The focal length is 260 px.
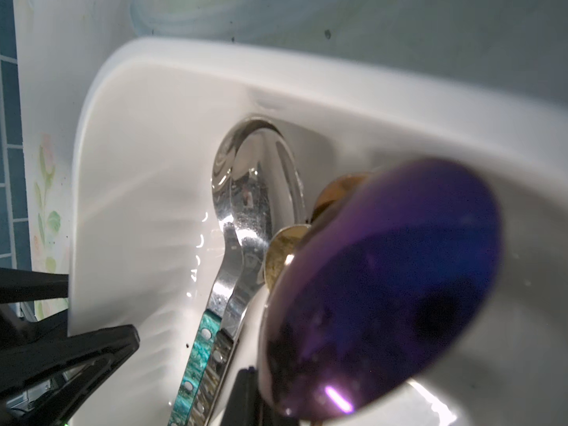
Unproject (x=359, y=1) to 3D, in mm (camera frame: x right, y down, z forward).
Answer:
(26, -71, 103)

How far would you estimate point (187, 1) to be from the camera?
0.488 feet

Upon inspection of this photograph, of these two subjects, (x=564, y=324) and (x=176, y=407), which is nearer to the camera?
(x=564, y=324)

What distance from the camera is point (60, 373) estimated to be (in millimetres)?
101

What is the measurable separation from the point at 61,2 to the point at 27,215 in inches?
14.50

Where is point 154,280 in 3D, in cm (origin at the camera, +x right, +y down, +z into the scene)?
(-7.3, 3.6, 14.0)

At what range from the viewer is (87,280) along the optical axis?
112 millimetres

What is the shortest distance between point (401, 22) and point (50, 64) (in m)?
0.372

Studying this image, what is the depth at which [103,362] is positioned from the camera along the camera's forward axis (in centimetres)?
11.8

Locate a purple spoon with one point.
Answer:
(381, 288)

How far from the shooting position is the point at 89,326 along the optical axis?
12.0cm

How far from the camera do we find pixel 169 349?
0.164 metres

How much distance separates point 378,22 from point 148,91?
8.3 cm

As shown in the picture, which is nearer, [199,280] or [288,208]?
[288,208]

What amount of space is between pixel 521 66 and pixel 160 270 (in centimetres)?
16.1

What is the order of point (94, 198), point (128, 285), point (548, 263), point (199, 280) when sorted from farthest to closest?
point (199, 280) > point (128, 285) > point (94, 198) > point (548, 263)

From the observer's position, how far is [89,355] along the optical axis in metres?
0.111

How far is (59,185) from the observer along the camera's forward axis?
30.3 centimetres
